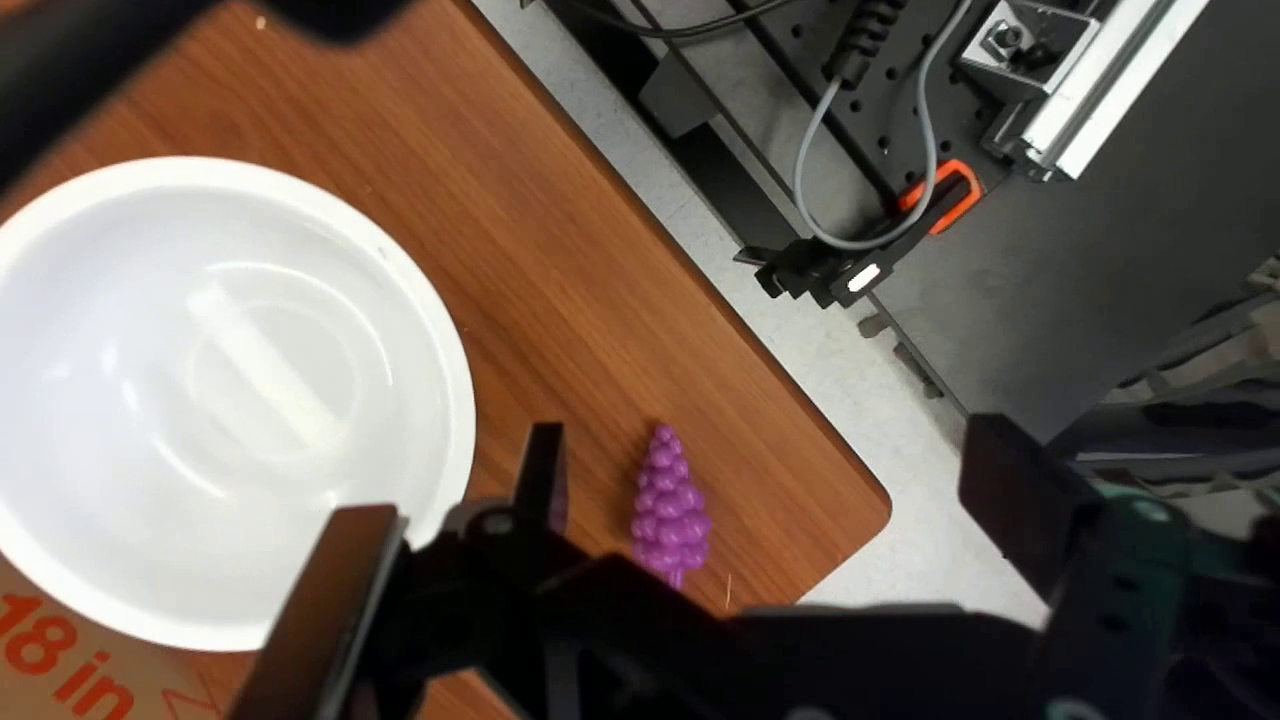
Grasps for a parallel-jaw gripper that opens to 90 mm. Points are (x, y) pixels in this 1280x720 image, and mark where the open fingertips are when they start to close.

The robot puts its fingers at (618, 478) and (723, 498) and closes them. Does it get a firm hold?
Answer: Yes

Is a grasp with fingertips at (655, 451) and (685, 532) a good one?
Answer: No

